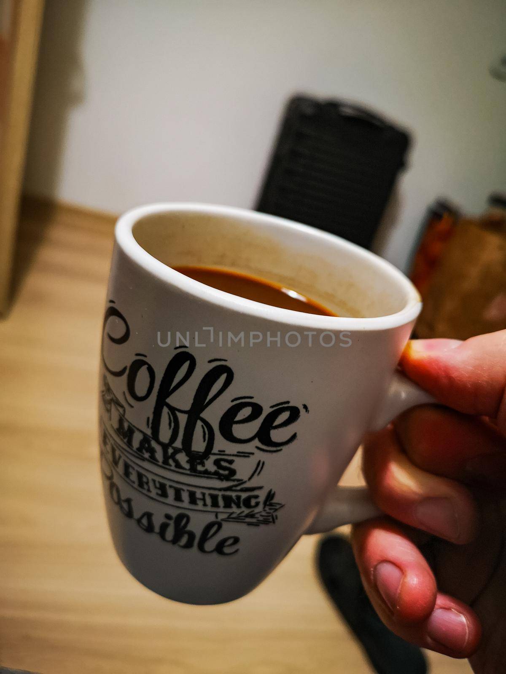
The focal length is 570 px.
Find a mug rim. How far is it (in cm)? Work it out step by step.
Position in the image: (252, 305)
Endpoints: (114, 229), (417, 313)
Span in the image = √((417 - 114)² + (313 - 229)²) = 314 px
True span ≈ 8.4 cm
Distance = focal length · true span / span in the image = 570 · 8.4 / 314 = 15.2 cm
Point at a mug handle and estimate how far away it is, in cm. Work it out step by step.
Position in the image: (359, 495)
Endpoints: (330, 530), (412, 382)
Span in the image = √((412 - 330)² + (530 - 382)²) = 169 px
True span ≈ 5.7 cm
Distance = focal length · true span / span in the image = 570 · 5.7 / 169 = 19.2 cm
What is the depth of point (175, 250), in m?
0.201
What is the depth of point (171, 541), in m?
0.173
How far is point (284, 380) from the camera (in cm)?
14.6
